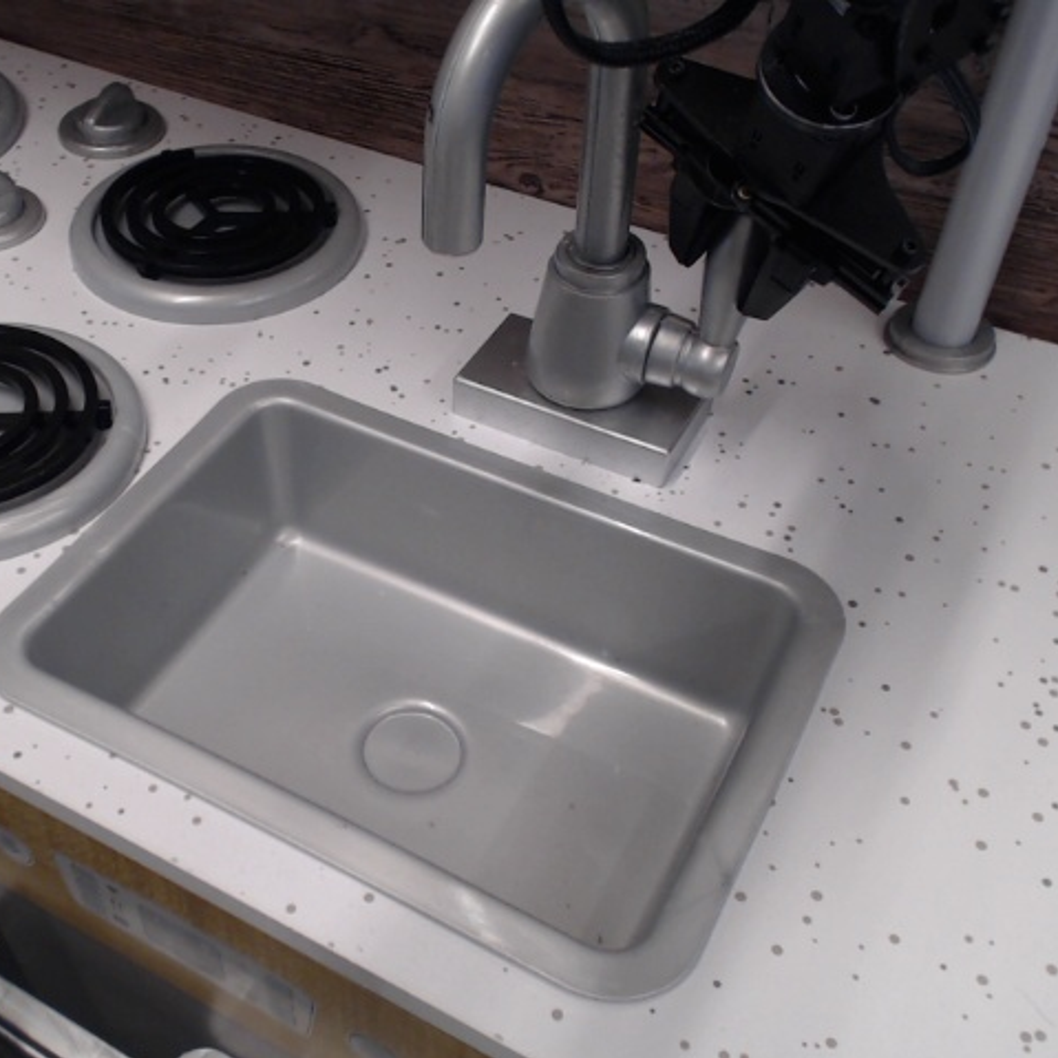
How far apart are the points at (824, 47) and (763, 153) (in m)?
0.051
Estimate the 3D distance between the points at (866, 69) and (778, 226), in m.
0.085
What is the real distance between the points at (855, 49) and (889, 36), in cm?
0.8
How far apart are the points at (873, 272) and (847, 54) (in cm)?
9.1
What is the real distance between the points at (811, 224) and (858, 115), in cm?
6.4
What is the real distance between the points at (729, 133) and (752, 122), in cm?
2.1
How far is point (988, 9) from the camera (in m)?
0.337
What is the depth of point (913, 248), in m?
0.400
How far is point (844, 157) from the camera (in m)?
0.397
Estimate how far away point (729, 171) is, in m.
0.430
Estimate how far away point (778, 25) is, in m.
0.372
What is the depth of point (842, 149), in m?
0.385
